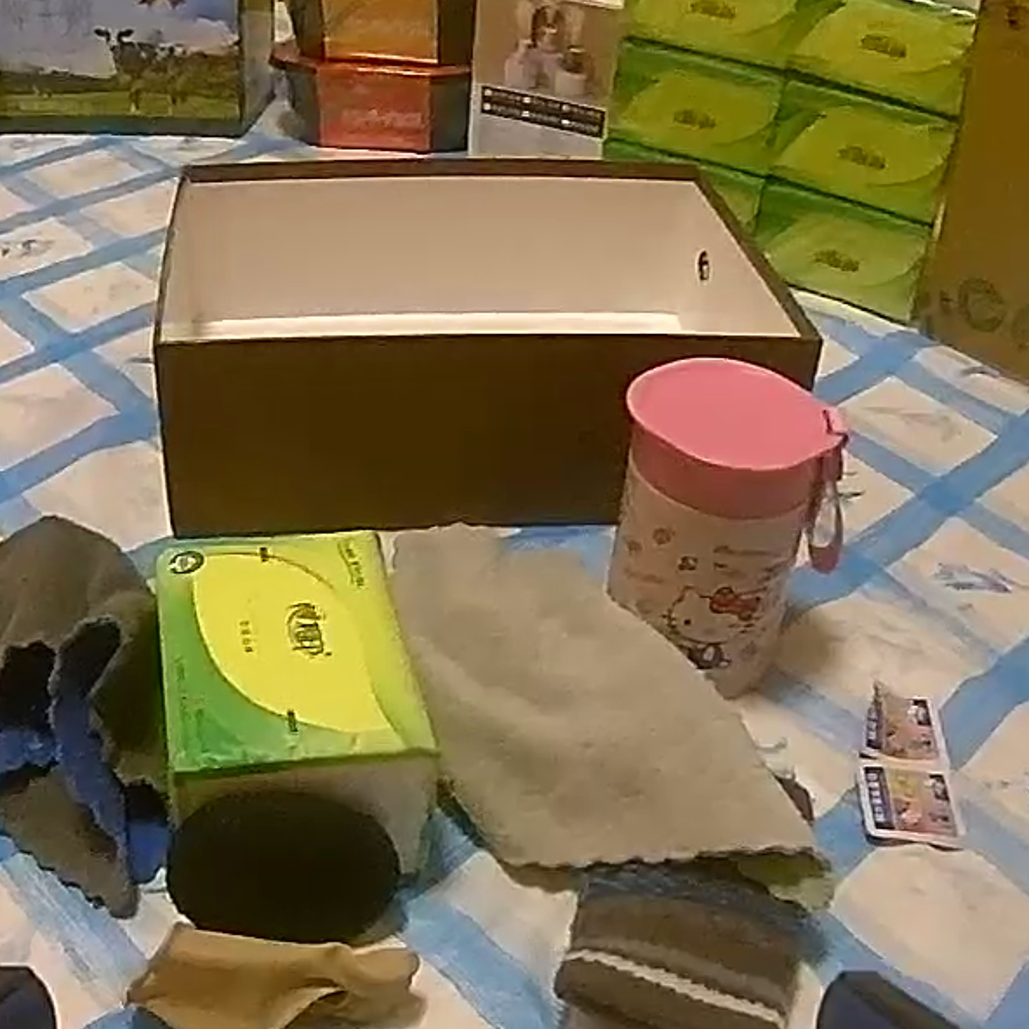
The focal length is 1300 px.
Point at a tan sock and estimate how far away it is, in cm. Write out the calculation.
Location: (275, 979)
Edges: (127, 994), (396, 1012)
Apparent size = √((396 − 127)² + (1012 − 994)²) = 270 px
True size ≈ 10.1 cm
Depth = focal length × true size ÷ apparent size = 1300 × 10.1 ÷ 270 = 48.6 cm
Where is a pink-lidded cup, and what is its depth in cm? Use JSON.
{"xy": [718, 527], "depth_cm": 54.8}
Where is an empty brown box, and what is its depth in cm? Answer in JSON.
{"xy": [475, 353], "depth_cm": 62.2}
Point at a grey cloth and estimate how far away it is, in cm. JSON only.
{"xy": [579, 718], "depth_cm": 54.0}
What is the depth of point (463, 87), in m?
1.066
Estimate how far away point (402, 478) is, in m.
0.671
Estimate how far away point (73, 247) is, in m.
0.952
